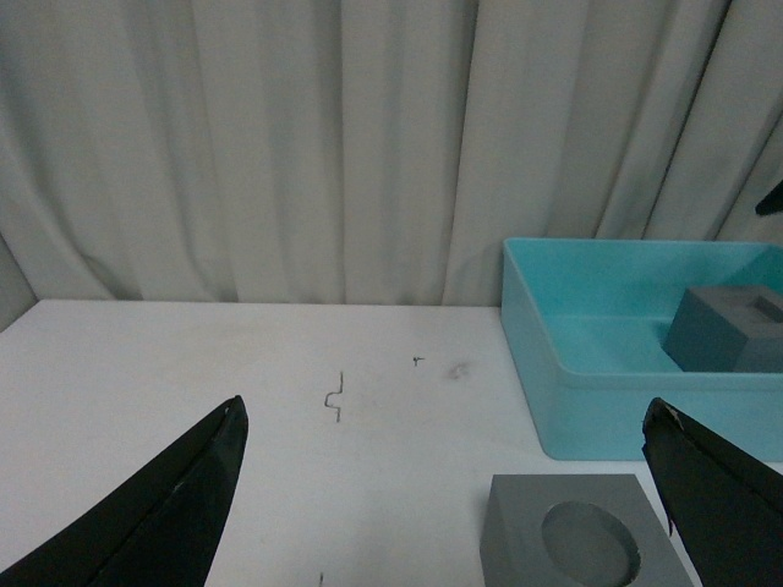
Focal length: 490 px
required lateral move for the square-recess cube located at column 727, row 327: right
end effector to the square-recess cube located at column 727, row 327 axial (mm): 289
